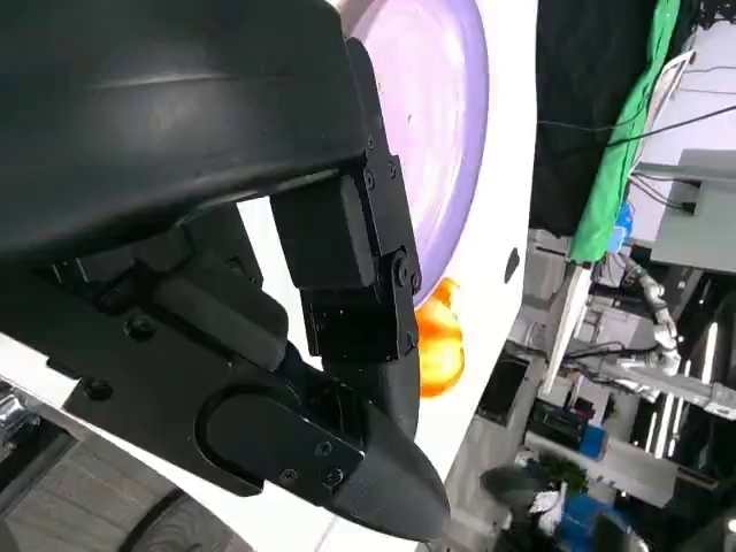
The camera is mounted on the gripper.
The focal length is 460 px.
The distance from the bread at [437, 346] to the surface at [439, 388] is 4.1 centimetres.
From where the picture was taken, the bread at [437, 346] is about 33.5 centimetres away.
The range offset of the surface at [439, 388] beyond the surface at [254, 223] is 14.9 centimetres.
